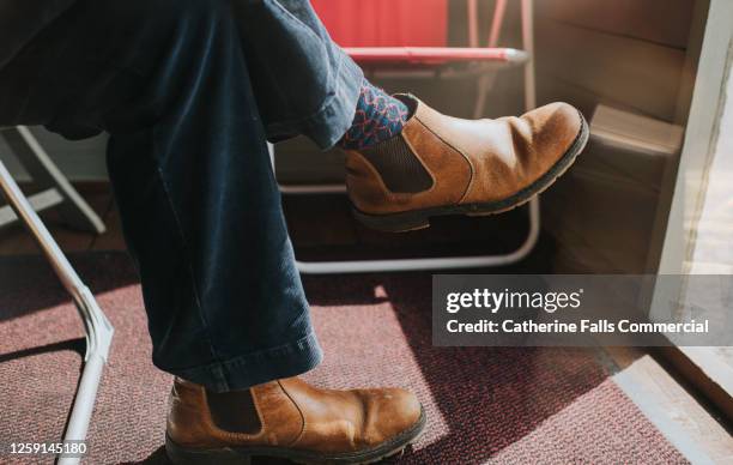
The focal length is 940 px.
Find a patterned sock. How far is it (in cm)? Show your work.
Position in the image: (374, 119)
Opposite edges: (347, 149), (393, 97)
Size in the image = √((393 − 347)² + (149 − 97)²) = 69 px
Actual size ≈ 8.0 cm
Depth = focal length × actual size / size in the image = 940 × 8.0 / 69 = 109.0 cm
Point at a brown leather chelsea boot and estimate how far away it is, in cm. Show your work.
Position in the image: (461, 164)
Opposite edges: (349, 191), (586, 136)
Size in the image = √((586 − 349)² + (191 − 136)²) = 243 px
Actual size ≈ 30.0 cm
Depth = focal length × actual size / size in the image = 940 × 30.0 / 243 = 116.0 cm
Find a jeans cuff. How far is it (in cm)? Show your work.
Position in the image: (258, 366)
Opposite edges: (174, 374), (322, 351)
Size in the image = √((322 − 174)² + (374 − 351)²) = 150 px
Actual size ≈ 16.5 cm
Depth = focal length × actual size / size in the image = 940 × 16.5 / 150 = 103.4 cm
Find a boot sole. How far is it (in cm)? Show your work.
Position in the image: (479, 207)
Opposite edges: (369, 227), (587, 140)
Size in the image = √((587 − 369)² + (227 − 140)²) = 235 px
Actual size ≈ 29.3 cm
Depth = focal length × actual size / size in the image = 940 × 29.3 / 235 = 117.2 cm
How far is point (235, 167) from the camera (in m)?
0.973
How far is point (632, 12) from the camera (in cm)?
148.1
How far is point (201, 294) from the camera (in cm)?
99.2
